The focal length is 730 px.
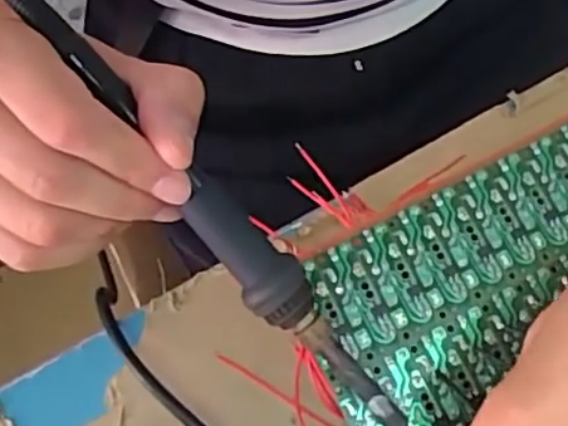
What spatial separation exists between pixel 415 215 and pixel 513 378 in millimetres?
104

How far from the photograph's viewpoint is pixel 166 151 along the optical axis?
23.1 cm

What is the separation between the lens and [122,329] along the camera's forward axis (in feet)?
1.027

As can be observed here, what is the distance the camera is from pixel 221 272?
0.321 m

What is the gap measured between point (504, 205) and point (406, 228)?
1.62 inches

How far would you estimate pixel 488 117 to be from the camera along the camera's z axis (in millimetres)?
334

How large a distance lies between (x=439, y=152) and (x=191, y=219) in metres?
0.130

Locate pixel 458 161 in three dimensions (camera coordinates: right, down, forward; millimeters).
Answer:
(79, -24, 328)

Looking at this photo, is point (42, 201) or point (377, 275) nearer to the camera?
point (42, 201)

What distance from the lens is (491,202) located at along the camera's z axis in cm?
29.6

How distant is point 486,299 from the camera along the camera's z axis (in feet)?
0.943

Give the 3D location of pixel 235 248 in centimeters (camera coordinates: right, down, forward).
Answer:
(-1.6, 1.1, 25.2)

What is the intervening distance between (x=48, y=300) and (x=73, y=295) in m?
0.034

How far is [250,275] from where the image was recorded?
0.253m

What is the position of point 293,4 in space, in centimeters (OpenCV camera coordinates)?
(0.5, -11.7, 39.9)

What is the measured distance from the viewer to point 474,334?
0.285 m

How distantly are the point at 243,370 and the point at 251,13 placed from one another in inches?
8.08

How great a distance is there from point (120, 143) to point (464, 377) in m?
0.153

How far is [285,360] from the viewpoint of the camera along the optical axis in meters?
0.309
